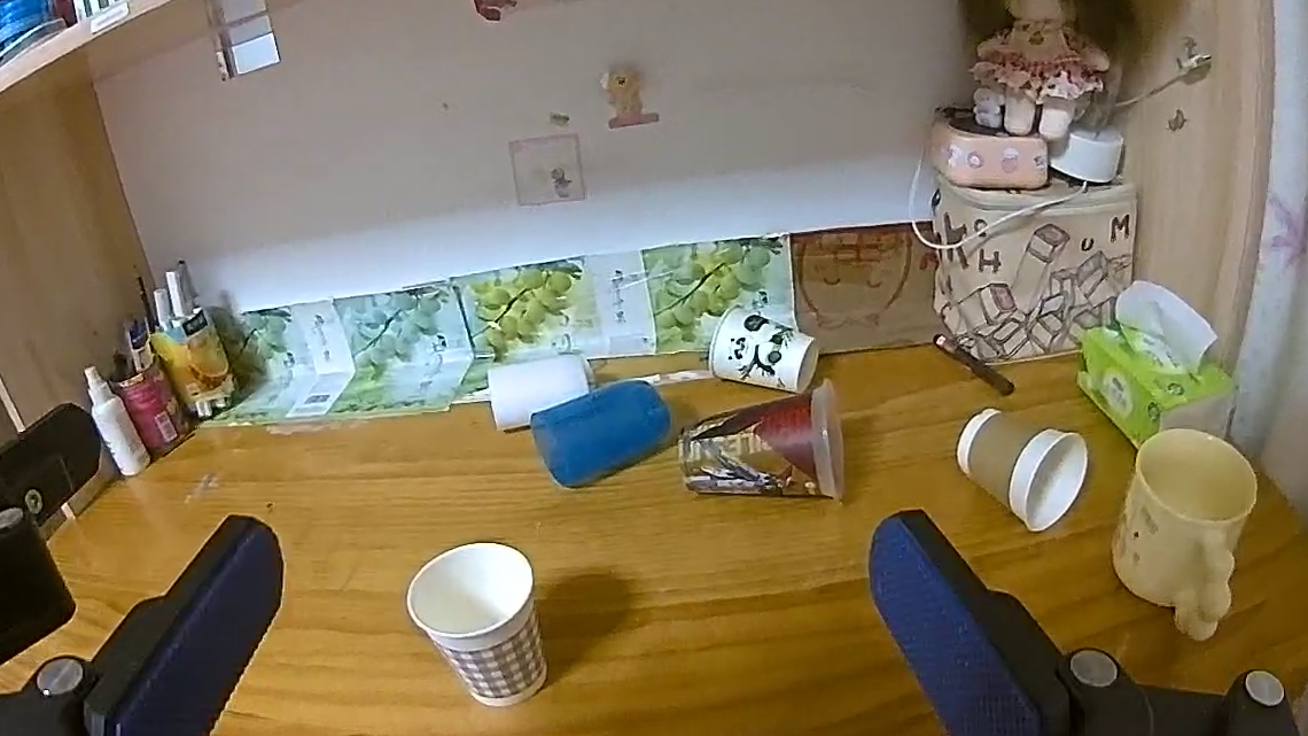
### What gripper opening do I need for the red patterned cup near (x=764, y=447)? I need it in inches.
3 in

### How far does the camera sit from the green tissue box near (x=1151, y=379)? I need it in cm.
42 cm

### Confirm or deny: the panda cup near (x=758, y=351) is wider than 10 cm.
No

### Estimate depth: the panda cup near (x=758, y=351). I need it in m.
0.63 m

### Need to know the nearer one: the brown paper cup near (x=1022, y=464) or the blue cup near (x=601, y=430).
The brown paper cup

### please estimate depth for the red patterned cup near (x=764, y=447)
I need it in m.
0.48 m

